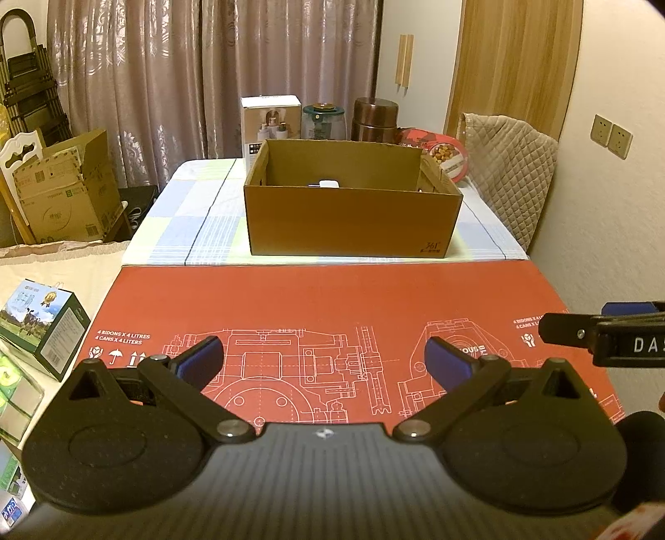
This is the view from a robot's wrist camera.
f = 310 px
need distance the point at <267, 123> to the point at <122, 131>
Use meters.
1.326 meters
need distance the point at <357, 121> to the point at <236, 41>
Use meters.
1.013 meters
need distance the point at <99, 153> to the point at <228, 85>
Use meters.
0.728 meters
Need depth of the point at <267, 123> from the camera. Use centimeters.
64.3 centimeters
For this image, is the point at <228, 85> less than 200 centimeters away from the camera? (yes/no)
Yes
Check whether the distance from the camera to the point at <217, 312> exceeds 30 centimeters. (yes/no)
Yes
